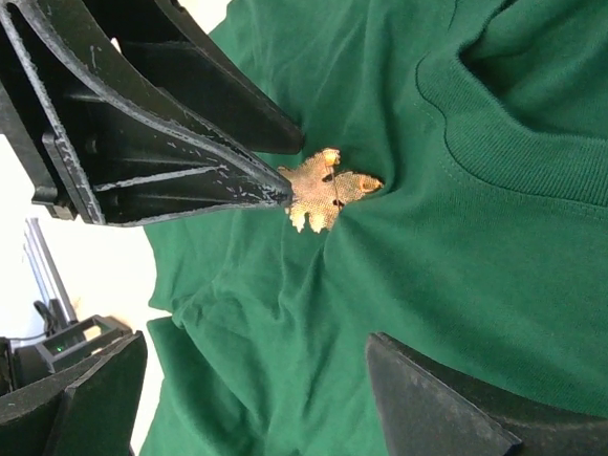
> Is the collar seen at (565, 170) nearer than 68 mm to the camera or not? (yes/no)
No.
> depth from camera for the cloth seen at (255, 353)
282 mm.
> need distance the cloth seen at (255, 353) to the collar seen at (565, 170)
200 mm.
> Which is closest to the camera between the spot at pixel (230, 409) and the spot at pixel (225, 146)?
The spot at pixel (225, 146).
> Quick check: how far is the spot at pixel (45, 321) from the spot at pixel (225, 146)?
615 mm.
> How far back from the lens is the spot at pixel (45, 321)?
641 mm.
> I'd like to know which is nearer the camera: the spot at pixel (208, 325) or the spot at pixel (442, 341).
The spot at pixel (442, 341).
